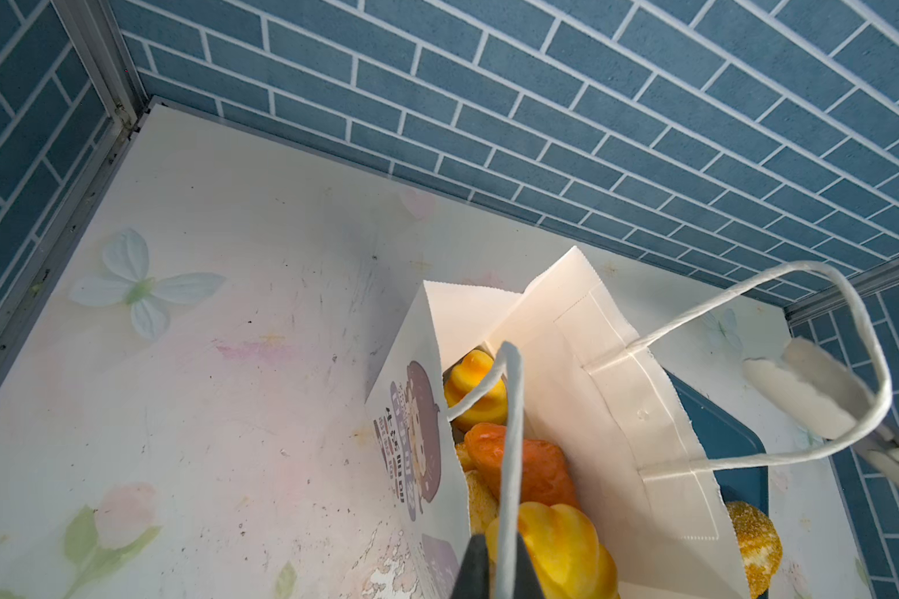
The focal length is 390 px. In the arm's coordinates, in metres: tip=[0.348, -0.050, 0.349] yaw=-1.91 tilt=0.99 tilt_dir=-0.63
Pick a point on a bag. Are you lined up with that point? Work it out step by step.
Bag: at (609, 411)
Spot straight below the gripper: (344, 537)
Gap right in the picture ≈ 0.134 m
Gap up in the picture ≈ 0.069 m
Picture right, in the arm's axes = (cos(yaw), sin(yaw)) = (cos(-1.91), sin(-1.91)) = (-0.333, -0.943)
Picture up, in the arm's axes = (-sin(yaw), cos(yaw)) = (0.943, -0.333)
Move = gap right * picture right + gap up * picture up = 0.134 * (-0.333, -0.943) + 0.069 * (0.943, -0.333) = (0.020, -0.149) m
Target = tip + move = (0.348, -0.050) + (0.020, -0.149) = (0.368, -0.199) m
Distance to move = sqrt(0.020^2 + (-0.149)^2) = 0.150 m
Lined up (within 0.02 m)? 0.150 >= 0.02, so no
